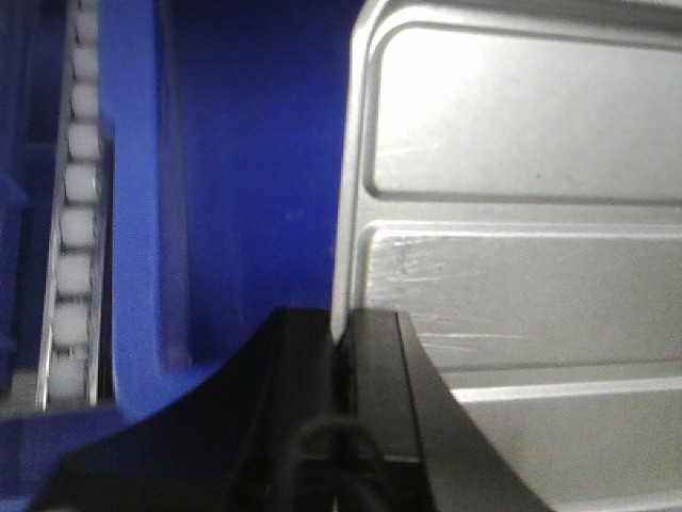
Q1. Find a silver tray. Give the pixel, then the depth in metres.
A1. (x=513, y=213), 0.133 metres

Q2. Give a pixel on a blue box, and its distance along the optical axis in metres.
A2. (x=257, y=160), 0.399 metres

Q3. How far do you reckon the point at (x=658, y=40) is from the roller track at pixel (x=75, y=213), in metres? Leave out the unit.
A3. 0.358

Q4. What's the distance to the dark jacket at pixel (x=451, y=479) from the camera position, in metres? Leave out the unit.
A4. no dark jacket in this image

